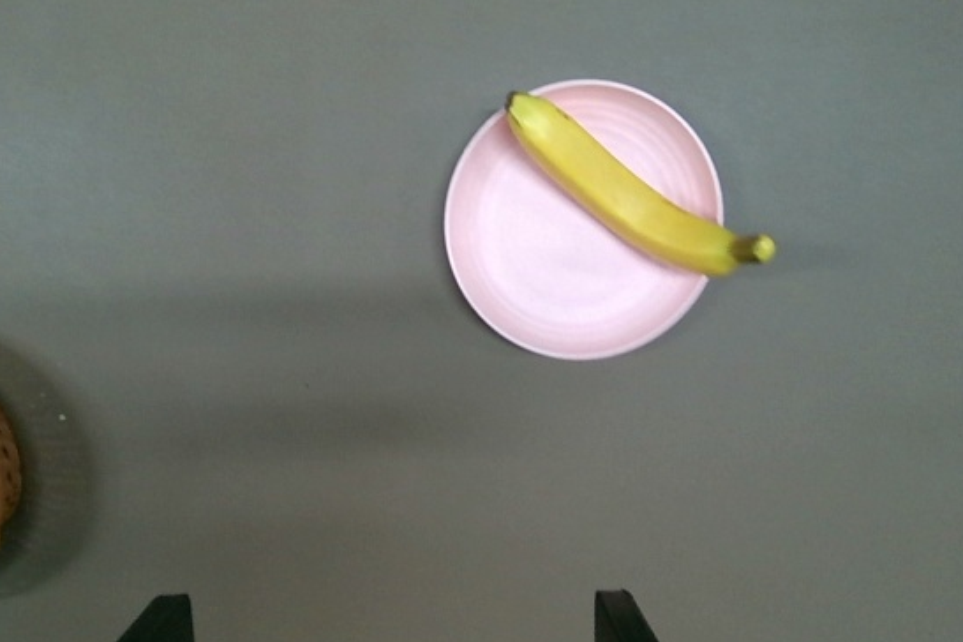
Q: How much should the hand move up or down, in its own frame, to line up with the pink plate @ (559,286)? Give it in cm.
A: up by 7
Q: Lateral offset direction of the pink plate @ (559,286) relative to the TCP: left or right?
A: right
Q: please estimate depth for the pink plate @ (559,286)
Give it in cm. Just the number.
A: 51
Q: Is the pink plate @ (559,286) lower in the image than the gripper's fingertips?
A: no
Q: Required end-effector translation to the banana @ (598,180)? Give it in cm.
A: right by 12 / up by 14 / forward by 33
